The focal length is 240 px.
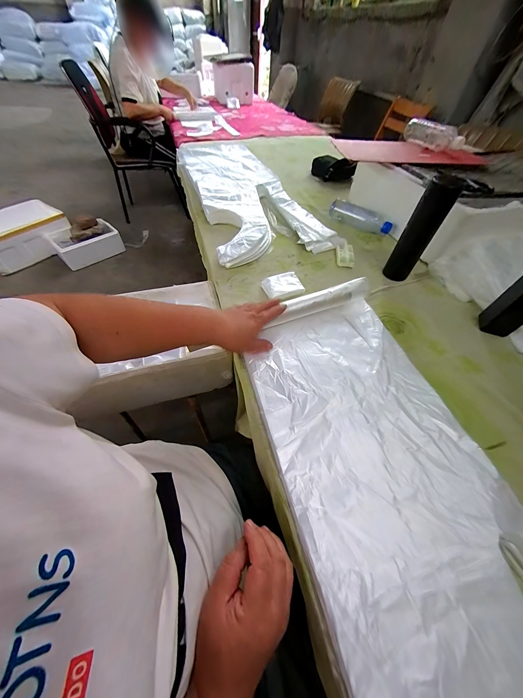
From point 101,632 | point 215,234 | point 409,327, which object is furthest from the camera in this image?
point 215,234

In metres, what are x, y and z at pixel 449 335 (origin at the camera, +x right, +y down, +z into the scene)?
(0.399, -0.028, 0.511)

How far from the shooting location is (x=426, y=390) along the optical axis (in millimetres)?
433

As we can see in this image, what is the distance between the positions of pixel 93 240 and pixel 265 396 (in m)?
1.86

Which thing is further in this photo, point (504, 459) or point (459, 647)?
point (504, 459)

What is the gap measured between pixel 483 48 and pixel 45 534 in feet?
8.30

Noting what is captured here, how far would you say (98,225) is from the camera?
1659mm

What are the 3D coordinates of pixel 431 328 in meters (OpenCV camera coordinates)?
(0.372, -0.044, 0.525)

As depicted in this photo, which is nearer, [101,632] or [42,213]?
[101,632]

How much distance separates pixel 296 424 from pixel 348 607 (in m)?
0.21

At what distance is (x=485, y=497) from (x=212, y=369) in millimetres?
514

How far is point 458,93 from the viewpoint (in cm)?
147.4

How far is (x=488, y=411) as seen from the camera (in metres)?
0.42

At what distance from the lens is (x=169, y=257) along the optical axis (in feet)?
6.05

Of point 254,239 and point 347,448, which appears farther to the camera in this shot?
point 254,239

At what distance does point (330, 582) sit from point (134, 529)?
0.763ft

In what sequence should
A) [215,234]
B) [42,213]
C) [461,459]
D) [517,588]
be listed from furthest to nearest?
[42,213] → [215,234] → [461,459] → [517,588]

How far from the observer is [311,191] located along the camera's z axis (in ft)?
3.36

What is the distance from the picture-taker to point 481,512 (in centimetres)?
32.0

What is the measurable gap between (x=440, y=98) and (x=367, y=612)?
2505 mm

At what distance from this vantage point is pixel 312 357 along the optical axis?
46.8 centimetres

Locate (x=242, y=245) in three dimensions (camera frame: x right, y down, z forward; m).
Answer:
(-0.052, -0.282, 0.653)

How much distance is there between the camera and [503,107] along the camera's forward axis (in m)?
1.46
